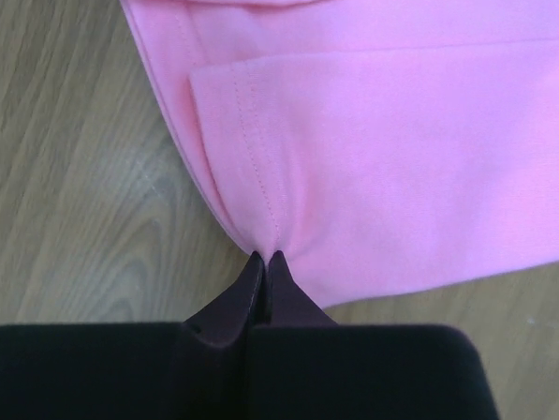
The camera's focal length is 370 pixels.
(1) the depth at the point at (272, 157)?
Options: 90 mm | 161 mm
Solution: 161 mm
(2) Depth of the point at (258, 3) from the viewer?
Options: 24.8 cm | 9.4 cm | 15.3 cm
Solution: 15.3 cm
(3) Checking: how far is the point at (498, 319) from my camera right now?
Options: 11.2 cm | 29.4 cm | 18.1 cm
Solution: 18.1 cm
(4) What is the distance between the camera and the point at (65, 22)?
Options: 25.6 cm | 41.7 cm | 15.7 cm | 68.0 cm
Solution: 15.7 cm
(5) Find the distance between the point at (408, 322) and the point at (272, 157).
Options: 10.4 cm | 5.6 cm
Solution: 10.4 cm
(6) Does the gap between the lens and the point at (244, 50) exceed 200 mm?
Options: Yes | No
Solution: No
